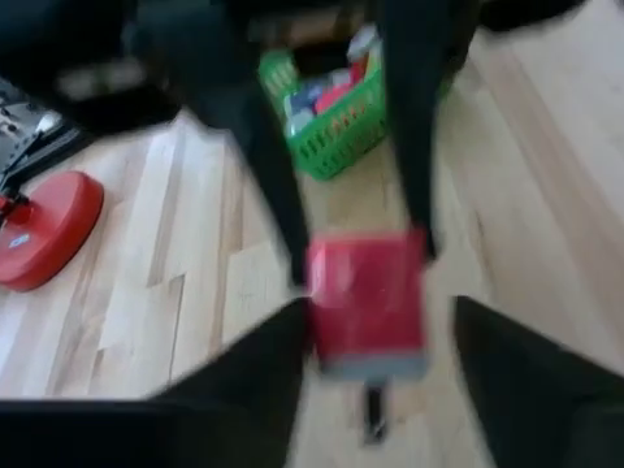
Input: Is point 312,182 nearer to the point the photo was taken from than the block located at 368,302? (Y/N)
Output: N
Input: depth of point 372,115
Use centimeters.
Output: 28.8 centimeters
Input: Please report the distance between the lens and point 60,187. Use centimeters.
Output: 50.2 centimeters
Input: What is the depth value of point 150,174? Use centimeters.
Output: 46.6 centimeters
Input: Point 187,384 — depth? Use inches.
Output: 2.5 inches
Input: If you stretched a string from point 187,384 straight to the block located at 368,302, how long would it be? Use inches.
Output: 1.7 inches
